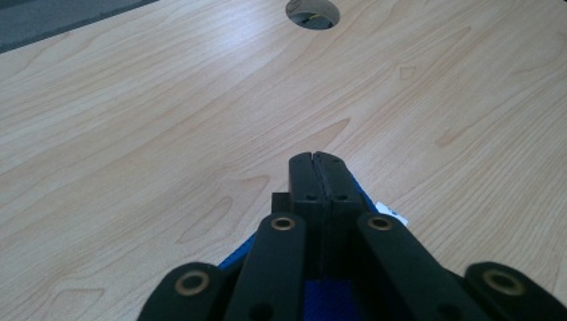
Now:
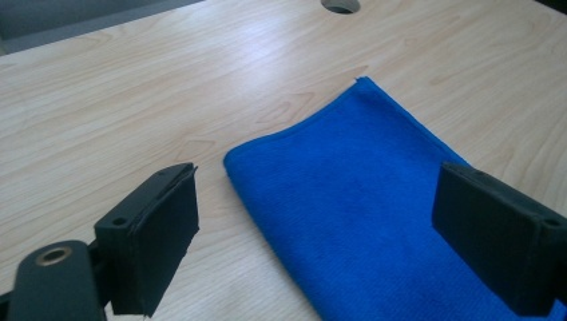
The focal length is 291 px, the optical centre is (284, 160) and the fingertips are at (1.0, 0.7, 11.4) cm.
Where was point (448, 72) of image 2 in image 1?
[461, 123]
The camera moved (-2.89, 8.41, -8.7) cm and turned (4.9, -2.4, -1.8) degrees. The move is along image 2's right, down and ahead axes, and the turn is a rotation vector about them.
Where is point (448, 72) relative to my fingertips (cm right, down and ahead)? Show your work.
Same point in image 1: (461, 123)
Lens distortion: small
Without the rotation = (461, 123) rotated by (-4.9, 2.4, 1.8) degrees = (478, 153)
Shift in y = 153 − 72 = 81 px
Pixels from centre = 153 − 160 = -7 px
Depth = (focal length × move down − pixels from centre × move ahead) ÷ shift = (291 × 8.41 − (-7) × (-8.7)) ÷ 81 = (2447.31 − 60.9) ÷ 81 = 2386.41 ÷ 81 = 29.5 cm
Right of the camera ≈ 16.8 cm
Down from the camera ≈ -9.0 cm
Offset = (right, down, depth) − fingertips = (16.8, -9.0, 29.5) − (1.0, 0.7, 11.4) = (15.8, -9.7, 18.1) cm
Between the fingers? no
